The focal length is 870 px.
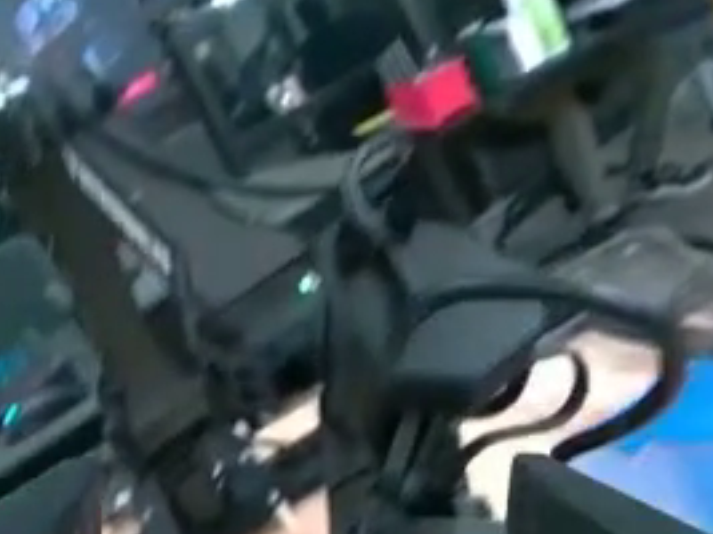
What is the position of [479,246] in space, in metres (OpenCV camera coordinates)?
(0.042, -0.006, 0.318)

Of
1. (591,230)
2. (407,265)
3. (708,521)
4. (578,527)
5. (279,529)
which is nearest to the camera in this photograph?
(578,527)

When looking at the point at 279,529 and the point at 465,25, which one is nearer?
the point at 279,529

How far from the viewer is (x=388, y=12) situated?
3.554m

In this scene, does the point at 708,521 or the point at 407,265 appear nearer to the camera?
the point at 407,265

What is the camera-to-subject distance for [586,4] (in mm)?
2731

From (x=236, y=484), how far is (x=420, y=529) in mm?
460

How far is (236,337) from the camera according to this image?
0.386 metres

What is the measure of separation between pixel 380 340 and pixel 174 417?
16.91 inches

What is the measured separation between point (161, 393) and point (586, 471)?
0.320 meters

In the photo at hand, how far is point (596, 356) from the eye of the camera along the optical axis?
73.7 cm

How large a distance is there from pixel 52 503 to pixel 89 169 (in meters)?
0.380

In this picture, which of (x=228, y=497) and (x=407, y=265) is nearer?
(x=407, y=265)

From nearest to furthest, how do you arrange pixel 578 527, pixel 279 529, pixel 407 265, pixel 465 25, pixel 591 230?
pixel 578 527 < pixel 407 265 < pixel 279 529 < pixel 465 25 < pixel 591 230

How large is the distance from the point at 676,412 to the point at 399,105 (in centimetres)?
214.5

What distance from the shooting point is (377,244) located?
1.030 feet

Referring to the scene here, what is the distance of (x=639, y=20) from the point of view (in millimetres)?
2767

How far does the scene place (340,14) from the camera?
354.6 centimetres

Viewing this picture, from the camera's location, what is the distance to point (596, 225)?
3.595 m

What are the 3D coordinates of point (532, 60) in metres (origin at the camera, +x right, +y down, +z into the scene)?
(0.474, -0.570, 2.559)

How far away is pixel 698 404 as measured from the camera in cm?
60.0

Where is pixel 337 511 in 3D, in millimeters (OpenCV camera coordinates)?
(-8, 96, 336)

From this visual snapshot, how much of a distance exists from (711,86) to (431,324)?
146.04 inches
